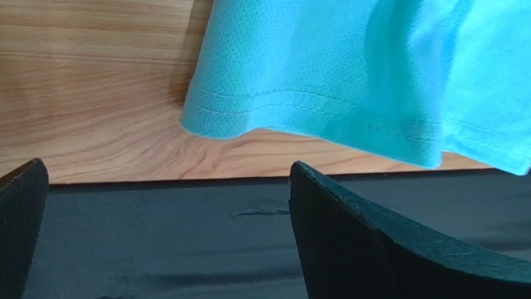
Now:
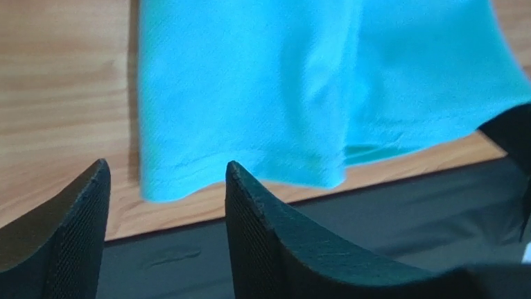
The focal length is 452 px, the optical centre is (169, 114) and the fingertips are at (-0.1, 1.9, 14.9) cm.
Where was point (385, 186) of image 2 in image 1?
[486, 173]
